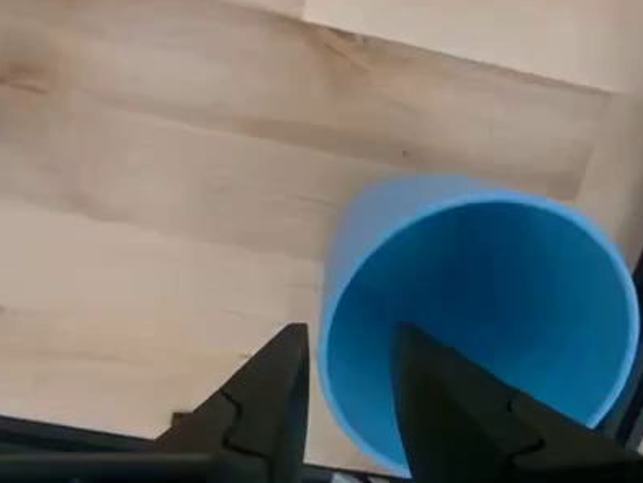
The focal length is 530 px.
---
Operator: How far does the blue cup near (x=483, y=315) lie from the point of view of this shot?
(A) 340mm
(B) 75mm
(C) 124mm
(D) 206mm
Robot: D
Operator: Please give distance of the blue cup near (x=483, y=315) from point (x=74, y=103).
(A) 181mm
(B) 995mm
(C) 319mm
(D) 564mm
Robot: A
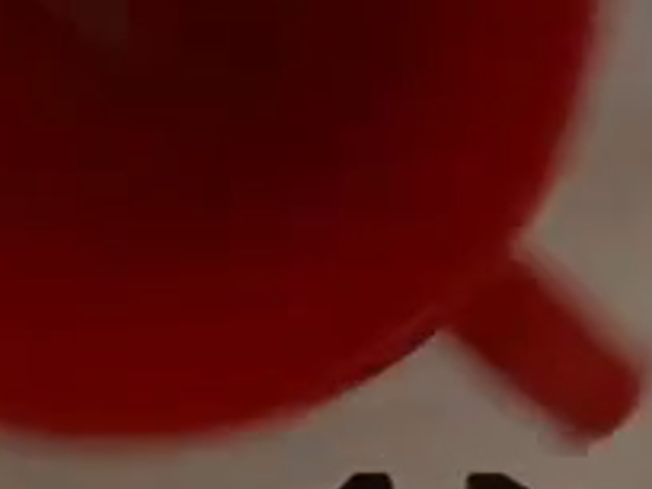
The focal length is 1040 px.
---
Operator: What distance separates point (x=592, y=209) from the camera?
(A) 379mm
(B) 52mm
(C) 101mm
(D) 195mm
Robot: D
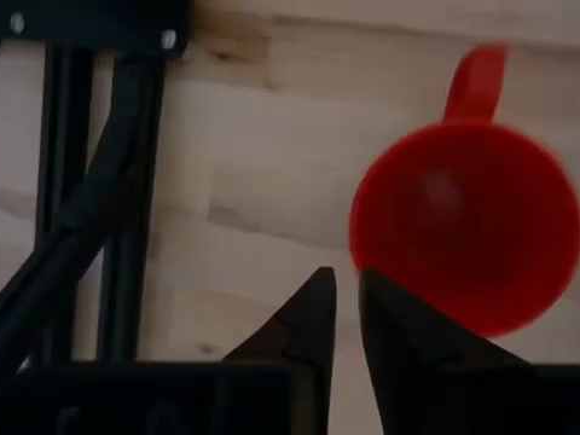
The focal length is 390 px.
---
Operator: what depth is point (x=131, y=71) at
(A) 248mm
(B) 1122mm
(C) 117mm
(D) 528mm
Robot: A
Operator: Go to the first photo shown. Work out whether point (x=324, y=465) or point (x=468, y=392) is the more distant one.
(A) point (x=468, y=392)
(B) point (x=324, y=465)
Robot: B
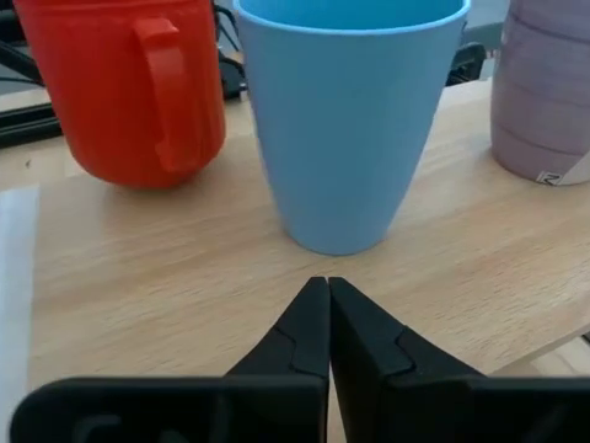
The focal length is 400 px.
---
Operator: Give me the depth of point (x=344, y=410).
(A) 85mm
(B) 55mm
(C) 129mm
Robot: A
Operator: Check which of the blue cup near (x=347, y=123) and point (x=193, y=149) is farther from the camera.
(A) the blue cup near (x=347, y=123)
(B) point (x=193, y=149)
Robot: B
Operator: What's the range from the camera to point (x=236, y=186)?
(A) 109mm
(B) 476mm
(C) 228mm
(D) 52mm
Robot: C
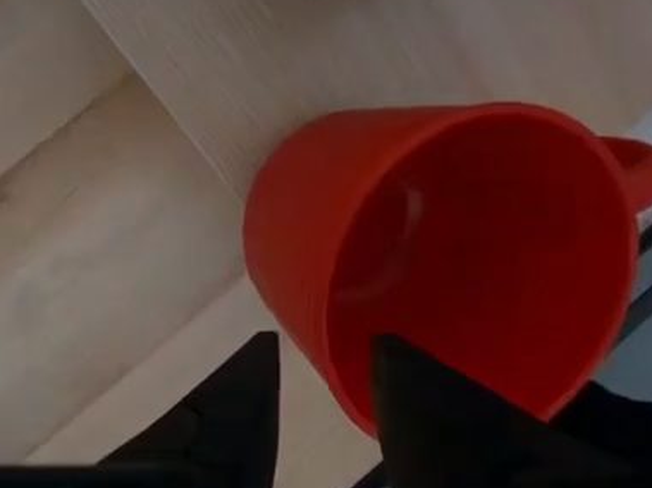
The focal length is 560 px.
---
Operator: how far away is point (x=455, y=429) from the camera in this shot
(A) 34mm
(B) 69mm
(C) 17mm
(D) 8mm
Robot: B
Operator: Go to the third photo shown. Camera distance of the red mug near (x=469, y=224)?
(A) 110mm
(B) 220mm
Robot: B
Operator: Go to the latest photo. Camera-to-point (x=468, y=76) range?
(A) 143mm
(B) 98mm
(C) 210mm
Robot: C
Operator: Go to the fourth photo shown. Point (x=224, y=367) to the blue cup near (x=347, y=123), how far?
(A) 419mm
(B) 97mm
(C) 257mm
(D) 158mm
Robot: B
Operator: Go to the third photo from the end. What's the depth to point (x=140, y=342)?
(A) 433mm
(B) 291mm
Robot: B
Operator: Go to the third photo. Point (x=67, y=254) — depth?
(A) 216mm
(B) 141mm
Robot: A
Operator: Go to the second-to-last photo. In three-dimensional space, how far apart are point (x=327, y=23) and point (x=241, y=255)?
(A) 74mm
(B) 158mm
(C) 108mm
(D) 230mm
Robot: C
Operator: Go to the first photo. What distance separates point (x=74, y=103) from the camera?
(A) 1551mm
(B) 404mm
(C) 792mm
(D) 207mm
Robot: D
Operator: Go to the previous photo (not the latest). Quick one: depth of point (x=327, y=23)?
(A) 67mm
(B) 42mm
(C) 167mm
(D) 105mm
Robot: C
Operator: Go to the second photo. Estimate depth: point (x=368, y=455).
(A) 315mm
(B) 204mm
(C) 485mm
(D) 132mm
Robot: B
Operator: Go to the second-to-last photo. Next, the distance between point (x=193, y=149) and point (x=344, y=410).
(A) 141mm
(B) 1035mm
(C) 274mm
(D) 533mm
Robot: A
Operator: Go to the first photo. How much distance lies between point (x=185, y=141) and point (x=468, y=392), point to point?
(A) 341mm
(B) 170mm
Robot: B
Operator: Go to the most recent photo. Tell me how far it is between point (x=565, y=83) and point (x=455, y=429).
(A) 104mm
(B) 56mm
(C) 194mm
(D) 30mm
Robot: C
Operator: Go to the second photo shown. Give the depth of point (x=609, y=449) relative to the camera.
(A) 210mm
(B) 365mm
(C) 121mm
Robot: A
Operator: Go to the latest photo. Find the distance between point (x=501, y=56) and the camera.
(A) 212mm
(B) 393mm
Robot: A
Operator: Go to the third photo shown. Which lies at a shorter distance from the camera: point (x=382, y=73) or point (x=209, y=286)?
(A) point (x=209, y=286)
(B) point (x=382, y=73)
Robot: B
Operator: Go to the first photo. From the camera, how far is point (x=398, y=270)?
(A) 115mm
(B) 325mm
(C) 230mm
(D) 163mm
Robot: C
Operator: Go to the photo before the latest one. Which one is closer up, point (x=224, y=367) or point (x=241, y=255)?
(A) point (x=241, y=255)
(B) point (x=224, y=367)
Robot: B
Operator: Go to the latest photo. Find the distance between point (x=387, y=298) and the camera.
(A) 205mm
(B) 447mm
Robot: A
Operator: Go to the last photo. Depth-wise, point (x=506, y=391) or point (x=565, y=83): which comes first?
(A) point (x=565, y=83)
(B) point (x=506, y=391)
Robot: B
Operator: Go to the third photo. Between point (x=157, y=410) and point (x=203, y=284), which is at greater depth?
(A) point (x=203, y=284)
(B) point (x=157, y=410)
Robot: A
